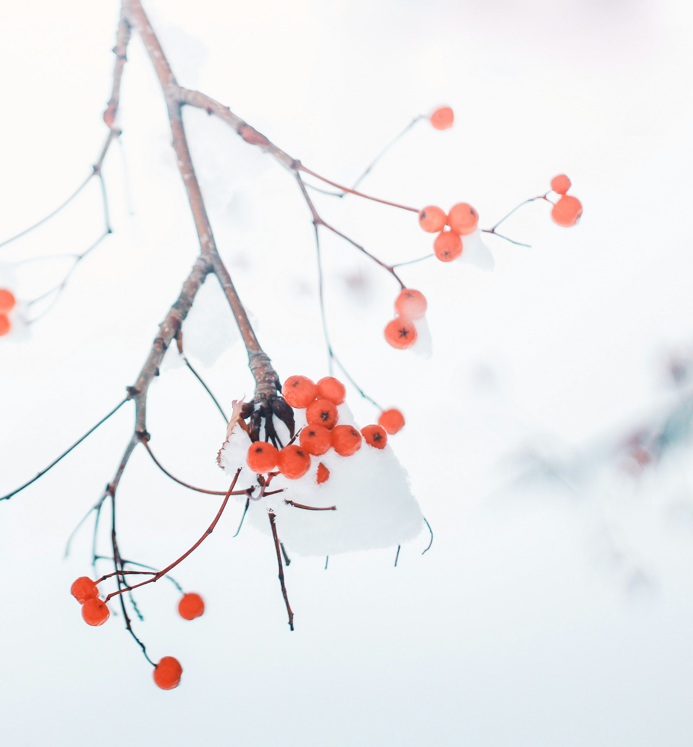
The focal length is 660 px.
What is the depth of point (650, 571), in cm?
24.4
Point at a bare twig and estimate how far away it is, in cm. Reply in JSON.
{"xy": [281, 568], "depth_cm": 16.1}
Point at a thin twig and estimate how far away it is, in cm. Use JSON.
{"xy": [187, 552], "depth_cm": 14.4}
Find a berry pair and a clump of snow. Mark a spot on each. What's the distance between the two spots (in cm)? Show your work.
Berry pair: pixel (457, 228), depth ~ 19.5 cm
Clump of snow: pixel (345, 488), depth ~ 18.5 cm
Offset in the image plane ~ 8.3 cm
Depth offset = 19.5 - 18.5 = 1.0 cm
Distance = sqrt(offset in the image plane**2 + depth offset**2) = sqrt(8.3**2 + 1.0**2) = 8.4 cm
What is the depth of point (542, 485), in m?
0.26
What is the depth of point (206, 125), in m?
0.24
